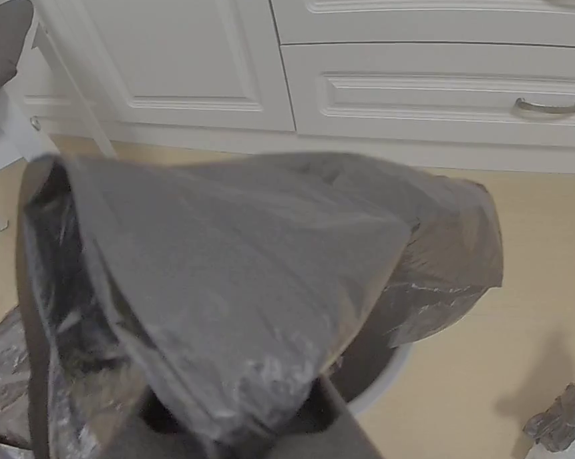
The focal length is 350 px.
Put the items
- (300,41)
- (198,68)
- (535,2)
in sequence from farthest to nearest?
(198,68), (300,41), (535,2)

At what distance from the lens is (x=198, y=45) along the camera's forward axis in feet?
1.519

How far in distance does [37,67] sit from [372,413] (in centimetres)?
88.7

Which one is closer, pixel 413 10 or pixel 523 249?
pixel 413 10

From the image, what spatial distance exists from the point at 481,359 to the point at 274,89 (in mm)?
488

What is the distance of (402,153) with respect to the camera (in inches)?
22.93

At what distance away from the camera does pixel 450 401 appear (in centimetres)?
42.6

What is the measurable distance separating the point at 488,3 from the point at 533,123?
8.60 inches

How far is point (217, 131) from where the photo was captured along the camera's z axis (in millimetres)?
641

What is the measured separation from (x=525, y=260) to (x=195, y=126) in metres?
0.617

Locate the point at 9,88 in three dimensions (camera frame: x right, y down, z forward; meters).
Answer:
(-0.229, -0.102, 0.209)

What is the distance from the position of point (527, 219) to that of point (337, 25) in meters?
0.432

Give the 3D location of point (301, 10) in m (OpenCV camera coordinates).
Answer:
(0.026, -0.275, 0.383)

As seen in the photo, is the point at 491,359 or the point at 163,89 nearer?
the point at 491,359

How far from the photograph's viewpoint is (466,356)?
45.2cm

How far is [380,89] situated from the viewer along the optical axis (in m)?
0.472

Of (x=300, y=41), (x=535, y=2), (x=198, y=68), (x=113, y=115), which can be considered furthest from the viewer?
(x=113, y=115)

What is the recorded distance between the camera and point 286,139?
0.615 meters

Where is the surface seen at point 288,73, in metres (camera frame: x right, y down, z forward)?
(0.006, -0.229, 0.481)

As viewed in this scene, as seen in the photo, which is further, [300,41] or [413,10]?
[300,41]

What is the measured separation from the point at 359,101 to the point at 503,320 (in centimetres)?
37.7

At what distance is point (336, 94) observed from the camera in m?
0.498

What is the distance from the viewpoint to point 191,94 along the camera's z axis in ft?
1.843
